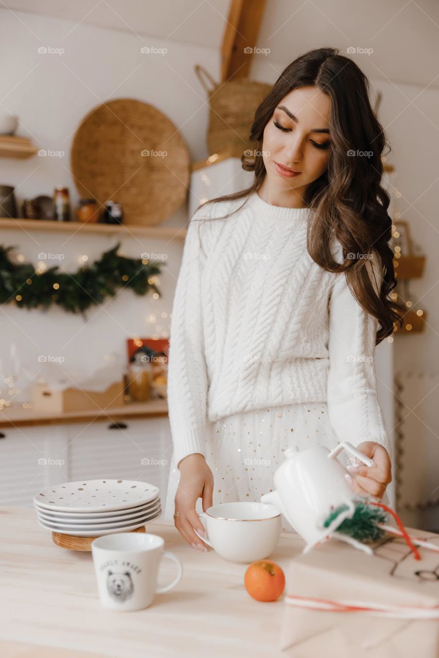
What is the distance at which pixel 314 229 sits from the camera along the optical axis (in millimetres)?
1388

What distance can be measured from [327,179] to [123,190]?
2.00m

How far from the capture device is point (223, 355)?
1378mm

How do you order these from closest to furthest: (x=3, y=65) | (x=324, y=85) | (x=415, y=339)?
(x=324, y=85), (x=3, y=65), (x=415, y=339)

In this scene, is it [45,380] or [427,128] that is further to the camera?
[427,128]

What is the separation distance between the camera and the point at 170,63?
336 cm

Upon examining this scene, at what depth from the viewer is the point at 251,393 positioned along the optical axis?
135 cm

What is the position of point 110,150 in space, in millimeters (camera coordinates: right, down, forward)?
(-547, -895, 3207)

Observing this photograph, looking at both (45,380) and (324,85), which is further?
(45,380)

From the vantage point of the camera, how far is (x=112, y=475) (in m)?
2.94

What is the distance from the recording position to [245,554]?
902 millimetres

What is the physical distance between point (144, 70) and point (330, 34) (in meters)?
1.03

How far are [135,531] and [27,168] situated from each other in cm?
250

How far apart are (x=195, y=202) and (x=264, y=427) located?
217cm

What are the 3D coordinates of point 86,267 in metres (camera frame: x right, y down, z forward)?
(-0.65, -0.30, 3.11)

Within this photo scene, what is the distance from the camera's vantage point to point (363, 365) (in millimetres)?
1343

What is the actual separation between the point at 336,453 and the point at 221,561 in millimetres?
274

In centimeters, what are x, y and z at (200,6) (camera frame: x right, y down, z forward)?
(-9, -164, 325)

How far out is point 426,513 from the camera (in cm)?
365

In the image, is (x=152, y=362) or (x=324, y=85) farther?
(x=152, y=362)

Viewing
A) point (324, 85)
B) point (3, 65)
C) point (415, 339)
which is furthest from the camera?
point (415, 339)

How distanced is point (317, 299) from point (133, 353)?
1.99m

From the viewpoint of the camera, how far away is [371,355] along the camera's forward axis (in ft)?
4.50
